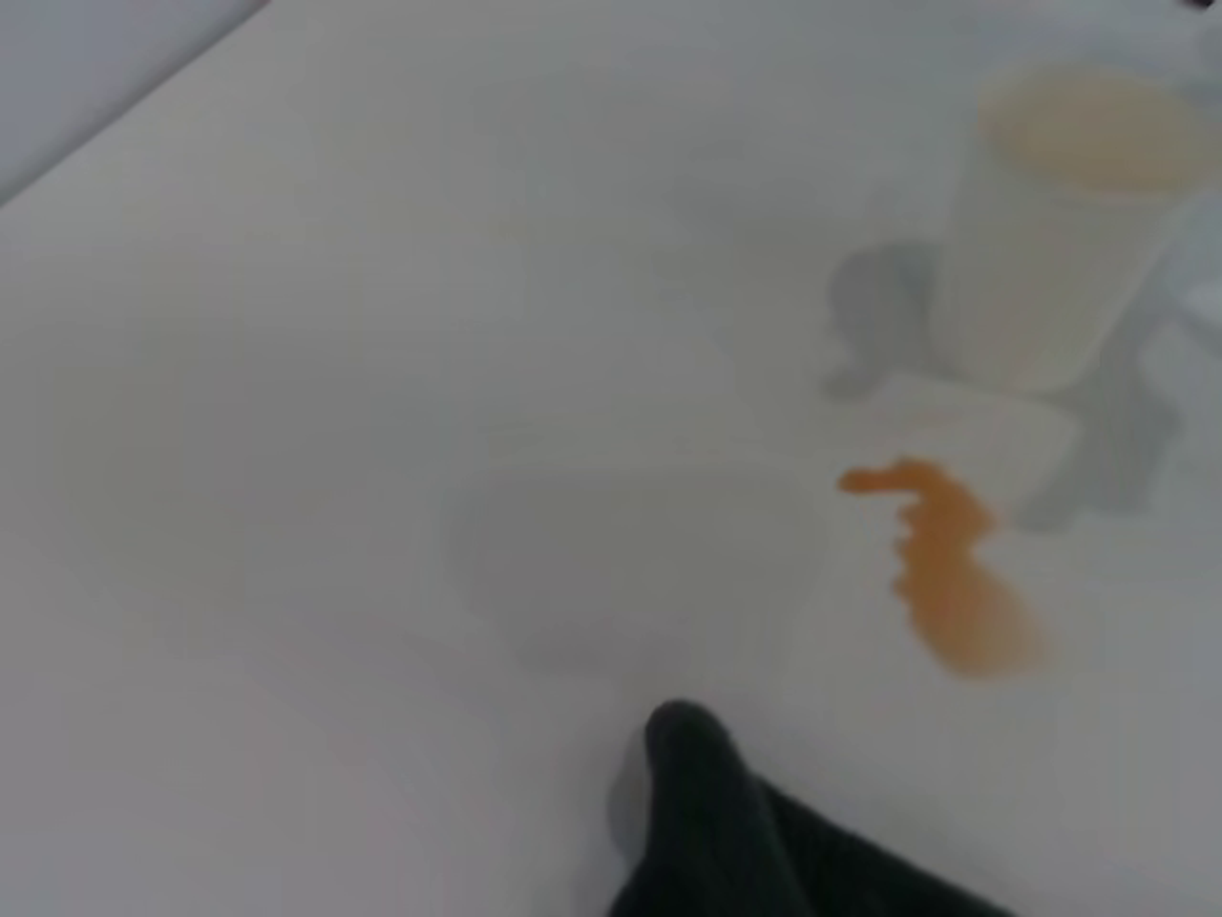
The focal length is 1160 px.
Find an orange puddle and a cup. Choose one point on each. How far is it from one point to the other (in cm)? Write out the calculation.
Orange puddle: pixel (949, 566), depth ≈ 32.1 cm
Cup: pixel (1054, 218), depth ≈ 31.5 cm
Offset in the image plane ≈ 9.8 cm
Depth offset = 32.1 − 31.5 = 0.6 cm
Straight-line distance = √(offset in the image plane² + depth offset²) = √(9.8² + 0.6²) = 9.8 cm
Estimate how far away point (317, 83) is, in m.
0.462
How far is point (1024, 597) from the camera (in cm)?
31.6
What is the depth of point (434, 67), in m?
0.477
